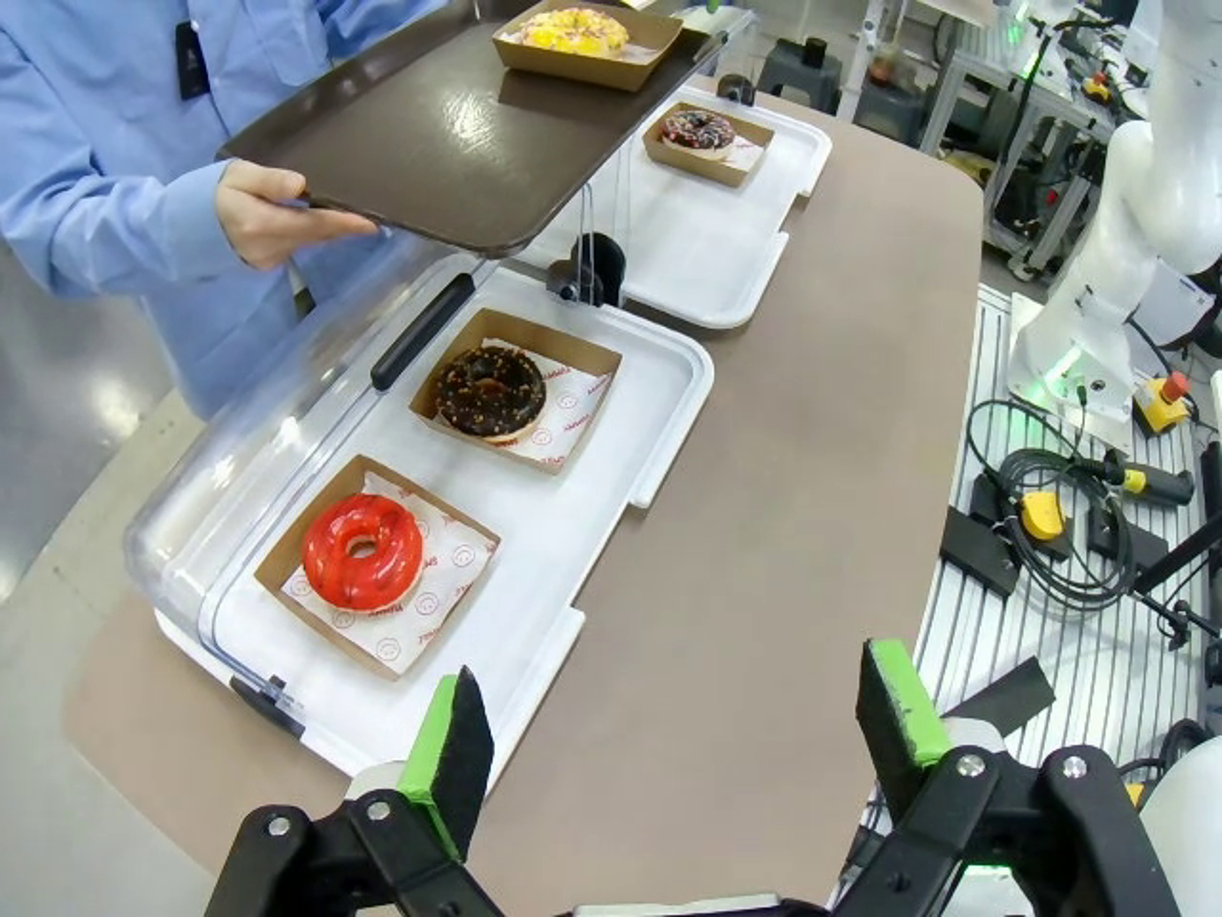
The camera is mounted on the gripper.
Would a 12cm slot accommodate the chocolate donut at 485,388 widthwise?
yes
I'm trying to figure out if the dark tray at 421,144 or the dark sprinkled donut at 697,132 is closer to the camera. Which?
dark tray
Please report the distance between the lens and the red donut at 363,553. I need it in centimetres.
49.1
